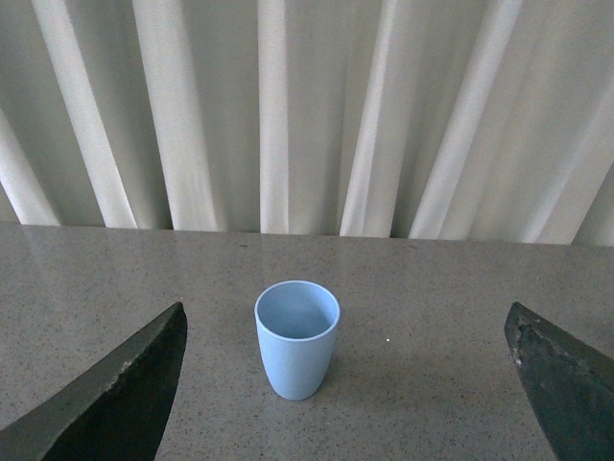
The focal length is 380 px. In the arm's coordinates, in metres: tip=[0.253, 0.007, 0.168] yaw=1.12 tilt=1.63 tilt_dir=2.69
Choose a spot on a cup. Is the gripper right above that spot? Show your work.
Cup: at (297, 312)
Where the gripper would land: below the image
Gap right in the image: about -0.011 m
Gap up in the image: about 0.243 m
Image right, in the arm's axes = (cos(yaw), sin(yaw)) = (cos(1.12), sin(1.12)) = (0.436, 0.900)
Image up, in the arm's axes = (-sin(yaw), cos(yaw)) = (-0.900, 0.436)
Move = gap right * image right + gap up * image up = -0.011 * (0.436, 0.900) + 0.243 * (-0.900, 0.436) = (-0.223, 0.096) m
Goal = tip + move = (0.253, 0.007) + (-0.223, 0.096) = (0.030, 0.103) m
Distance to move = sqrt((-0.223)^2 + 0.096^2) = 0.243 m
Lined up (within 0.02 m)? 0.243 >= 0.02, so no
